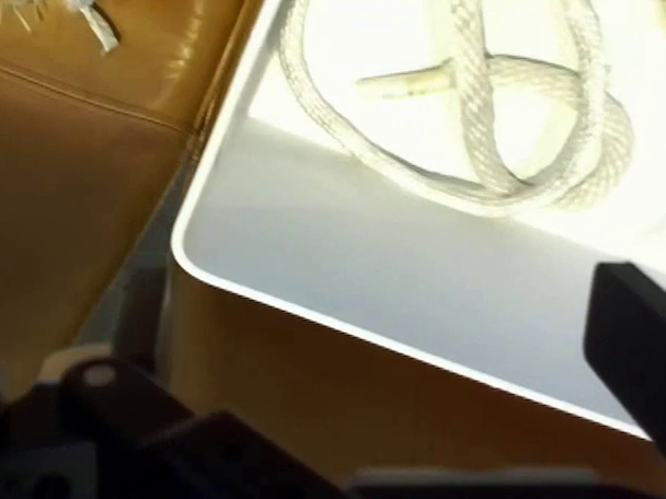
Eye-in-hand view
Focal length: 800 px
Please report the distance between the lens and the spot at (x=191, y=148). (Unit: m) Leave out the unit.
0.530

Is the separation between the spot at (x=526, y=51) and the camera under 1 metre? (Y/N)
Y

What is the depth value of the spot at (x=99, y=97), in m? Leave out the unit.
0.528

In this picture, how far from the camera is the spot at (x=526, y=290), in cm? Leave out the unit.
54.2

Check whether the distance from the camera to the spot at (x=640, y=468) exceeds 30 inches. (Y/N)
N

